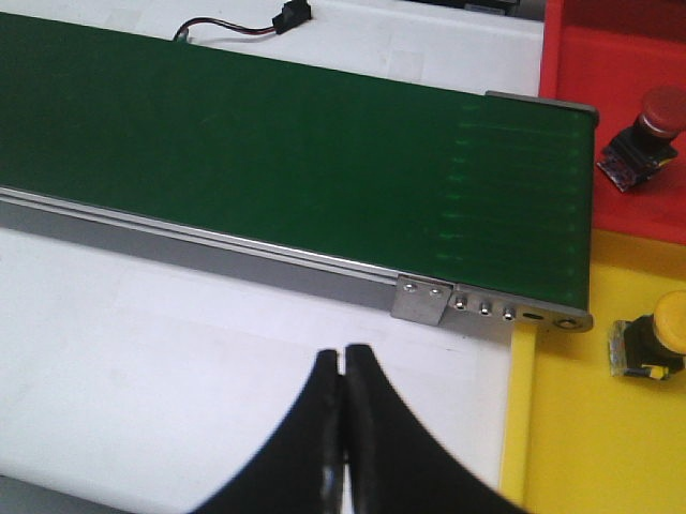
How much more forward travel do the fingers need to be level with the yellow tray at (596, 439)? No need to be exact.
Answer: 17 cm
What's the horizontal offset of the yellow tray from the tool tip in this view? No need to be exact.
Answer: 16 cm right
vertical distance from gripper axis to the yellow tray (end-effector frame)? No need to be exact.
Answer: 16 cm down
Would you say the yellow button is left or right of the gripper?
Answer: Right
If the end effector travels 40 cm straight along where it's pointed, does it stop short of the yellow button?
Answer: No
